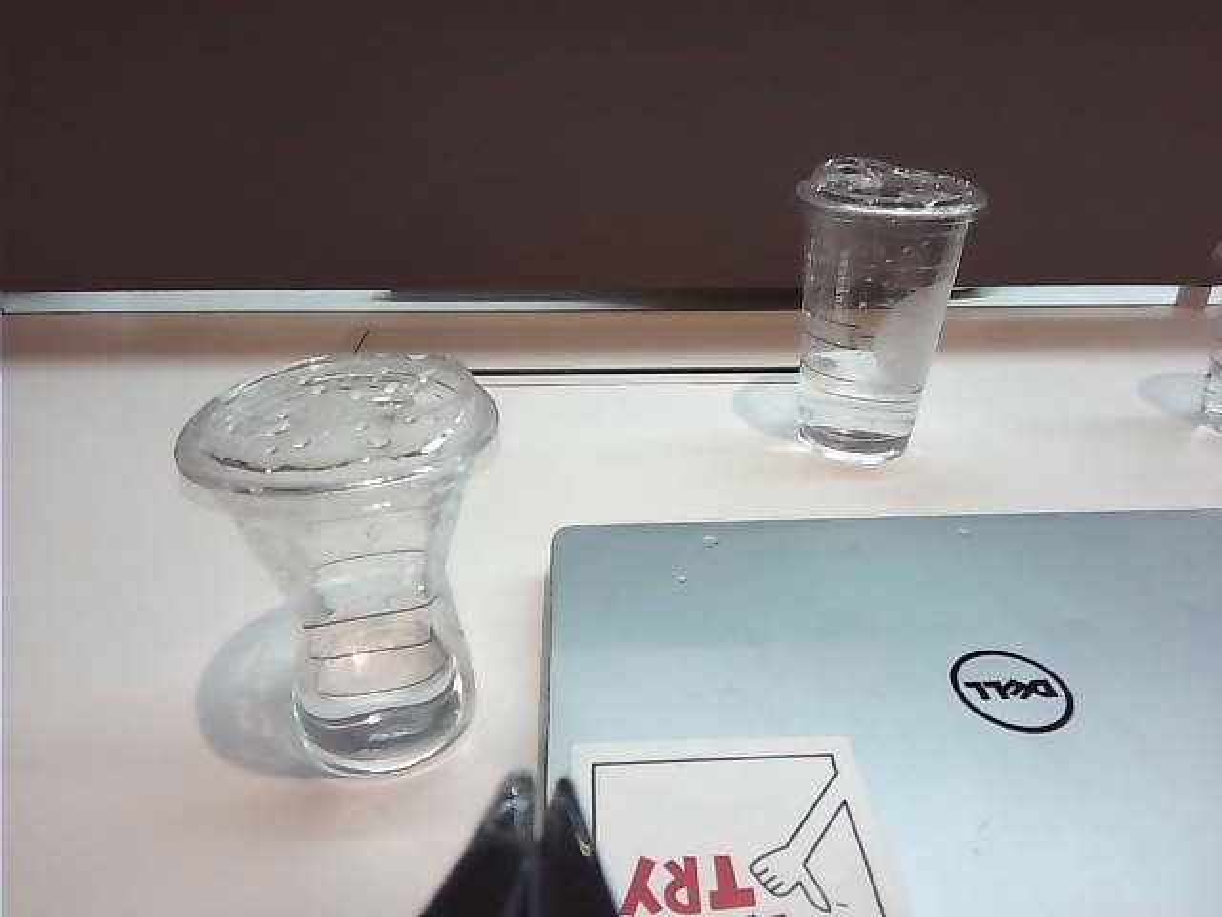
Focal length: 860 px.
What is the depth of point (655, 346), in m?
0.656
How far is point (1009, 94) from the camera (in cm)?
64.4
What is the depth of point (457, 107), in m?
0.633
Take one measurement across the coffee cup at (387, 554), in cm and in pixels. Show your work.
True span ≈ 14.1 cm
Edge pixels: (304, 361), (463, 727)
Apparent span = √((463 − 304)² + (727 − 361)²) = 399 px
